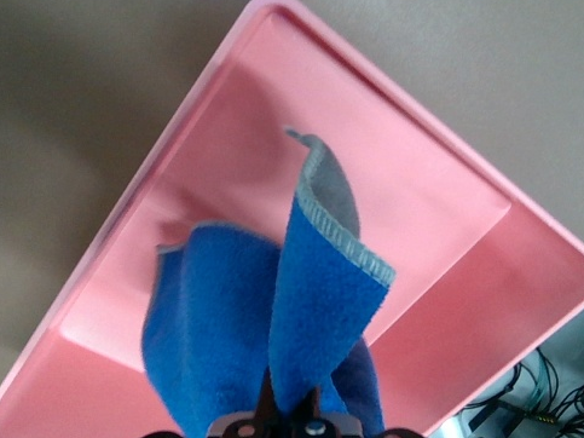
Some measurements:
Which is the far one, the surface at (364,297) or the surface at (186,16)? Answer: surface at (186,16)
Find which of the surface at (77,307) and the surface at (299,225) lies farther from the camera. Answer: surface at (77,307)
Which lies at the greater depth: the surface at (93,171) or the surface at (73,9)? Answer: surface at (93,171)
